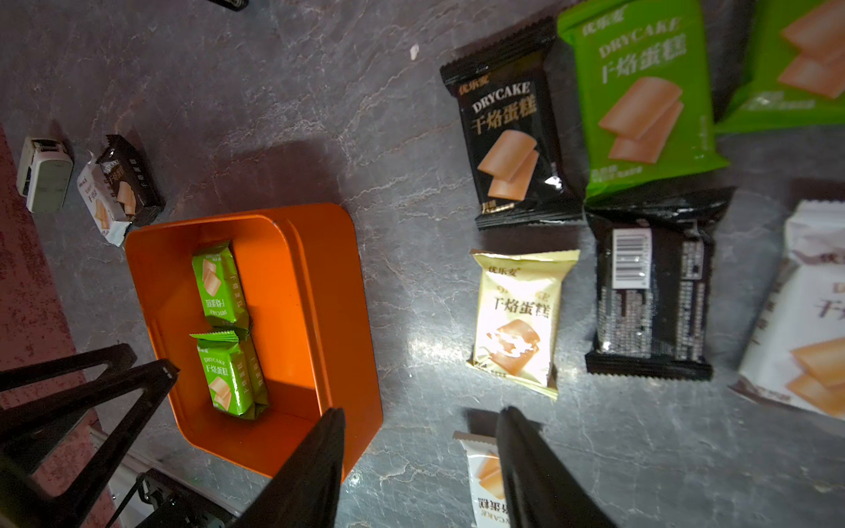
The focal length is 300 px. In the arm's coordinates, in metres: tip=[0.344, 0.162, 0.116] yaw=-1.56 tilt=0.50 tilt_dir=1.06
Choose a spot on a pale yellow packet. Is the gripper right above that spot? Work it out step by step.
Pale yellow packet: pixel (520, 279)
Going straight down, the gripper lands at: (484, 319)
Error right in the picture ≈ 0.018 m
Error up in the picture ≈ 0.025 m
Picture right, in the arm's axes = (cos(yaw), sin(yaw)) = (cos(-1.56), sin(-1.56)) = (0.011, -1.000)
Picture up, in the arm's axes = (-sin(yaw), cos(yaw)) = (1.000, 0.011)
Move = error right * picture right + error up * picture up = 0.018 * (0.011, -1.000) + 0.025 * (1.000, 0.011) = (0.025, -0.018) m
Target = tip + move = (0.344, 0.162) + (0.025, -0.018) = (0.369, 0.144) m
Distance to move = sqrt(0.025^2 + (-0.018)^2) = 0.031 m
Lined up (within 0.02 m)? 0.031 >= 0.02, so no
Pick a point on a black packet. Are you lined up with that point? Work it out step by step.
Black packet: pixel (497, 83)
Going straight down, the gripper lands at: (484, 319)
Error right in the picture ≈ 0.001 m
Error up in the picture ≈ 0.116 m
Picture right, in the arm's axes = (cos(yaw), sin(yaw)) = (cos(-1.56), sin(-1.56)) = (0.011, -1.000)
Picture up, in the arm's axes = (-sin(yaw), cos(yaw)) = (1.000, 0.011)
Move = error right * picture right + error up * picture up = 0.001 * (0.011, -1.000) + 0.116 * (1.000, 0.011) = (0.116, 0.000) m
Target = tip + move = (0.344, 0.162) + (0.116, 0.000) = (0.460, 0.162) m
Distance to move = sqrt(0.116^2 + 0.000^2) = 0.116 m
Lined up (within 0.02 m)? 0.116 >= 0.02, so no
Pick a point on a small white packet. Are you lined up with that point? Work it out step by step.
Small white packet: pixel (95, 189)
Going straight down, the gripper lands at: (484, 319)
Error right in the picture ≈ -0.429 m
Error up in the picture ≈ 0.067 m
Picture right, in the arm's axes = (cos(yaw), sin(yaw)) = (cos(-1.56), sin(-1.56)) = (0.011, -1.000)
Picture up, in the arm's axes = (-sin(yaw), cos(yaw)) = (1.000, 0.011)
Move = error right * picture right + error up * picture up = -0.429 * (0.011, -1.000) + 0.067 * (1.000, 0.011) = (0.062, 0.430) m
Target = tip + move = (0.344, 0.162) + (0.062, 0.430) = (0.406, 0.592) m
Distance to move = sqrt(0.062^2 + 0.430^2) = 0.434 m
Lined up (within 0.02 m)? 0.434 >= 0.02, so no
